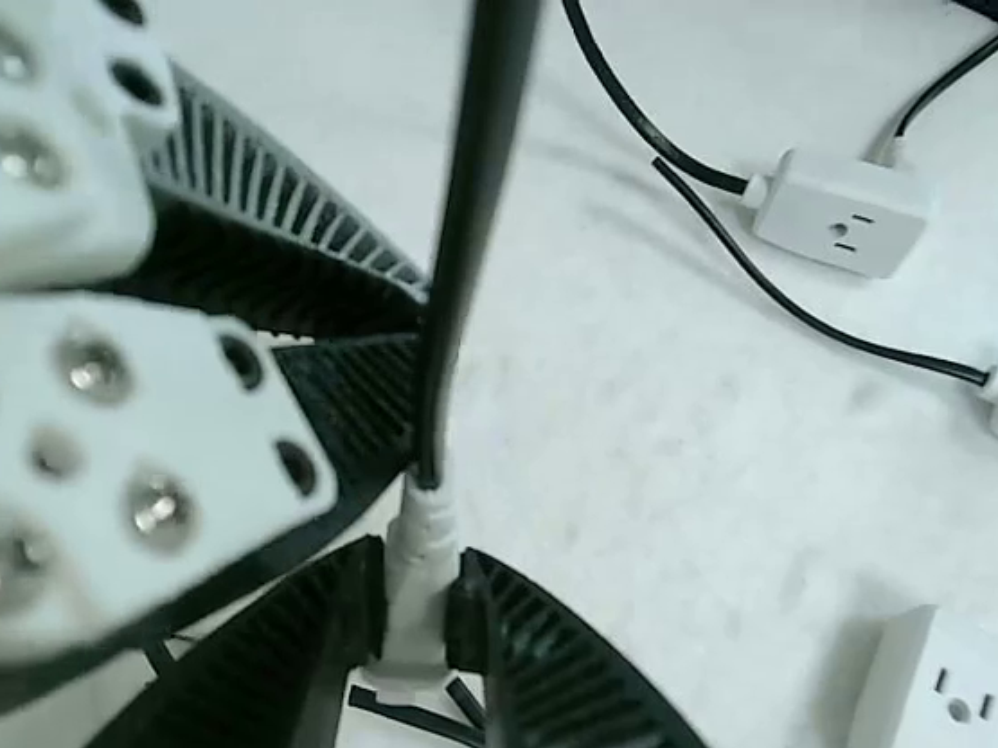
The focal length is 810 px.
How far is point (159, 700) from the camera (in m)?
0.090
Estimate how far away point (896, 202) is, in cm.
25.7
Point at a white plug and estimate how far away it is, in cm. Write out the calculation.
Location: (851, 214)
Opposite edges: (819, 261), (852, 158)
Size in pixels = √((852 − 819)² + (261 − 158)²) = 108 px
Actual size ≈ 3.4 cm
Depth = focal length × actual size / size in pixels = 810 × 3.4 / 108 = 25.5 cm
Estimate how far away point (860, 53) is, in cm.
32.4
